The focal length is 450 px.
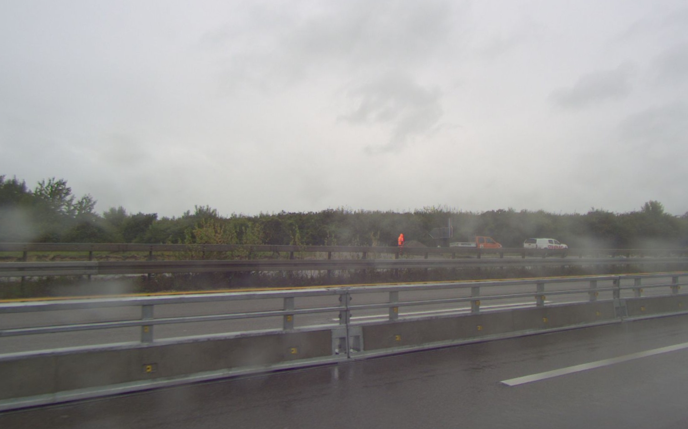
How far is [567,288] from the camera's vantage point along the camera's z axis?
8.13 m

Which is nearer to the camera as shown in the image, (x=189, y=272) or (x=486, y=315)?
(x=486, y=315)

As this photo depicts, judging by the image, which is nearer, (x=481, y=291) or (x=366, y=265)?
(x=481, y=291)

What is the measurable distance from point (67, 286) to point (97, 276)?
39.8 inches

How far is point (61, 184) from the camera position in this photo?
49.5 m

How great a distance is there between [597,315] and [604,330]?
27 cm

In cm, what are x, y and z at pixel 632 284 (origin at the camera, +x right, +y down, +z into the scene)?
(572, 134, 892)

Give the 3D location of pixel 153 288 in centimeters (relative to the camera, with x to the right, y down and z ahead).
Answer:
(-474, 178, 1103)

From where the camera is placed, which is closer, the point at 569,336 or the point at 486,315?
the point at 486,315

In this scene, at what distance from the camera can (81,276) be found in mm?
10893

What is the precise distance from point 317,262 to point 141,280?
16.2 feet

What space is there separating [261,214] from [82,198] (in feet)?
71.9

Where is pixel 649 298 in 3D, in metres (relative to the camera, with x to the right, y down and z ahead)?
(5.96, 1.59, 8.78)

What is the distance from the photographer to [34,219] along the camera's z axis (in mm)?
44689

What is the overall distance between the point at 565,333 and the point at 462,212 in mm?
54524

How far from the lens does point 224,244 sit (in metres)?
12.4

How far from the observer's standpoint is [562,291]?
7325 millimetres

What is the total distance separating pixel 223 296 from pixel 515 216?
58.1 meters

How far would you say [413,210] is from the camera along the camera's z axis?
205ft

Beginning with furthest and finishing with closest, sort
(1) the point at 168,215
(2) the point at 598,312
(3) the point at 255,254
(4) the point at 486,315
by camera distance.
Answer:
(1) the point at 168,215 → (3) the point at 255,254 → (2) the point at 598,312 → (4) the point at 486,315

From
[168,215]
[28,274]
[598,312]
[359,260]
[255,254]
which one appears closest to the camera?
[598,312]

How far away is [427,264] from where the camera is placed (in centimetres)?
1758

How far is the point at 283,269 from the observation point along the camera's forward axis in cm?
1279
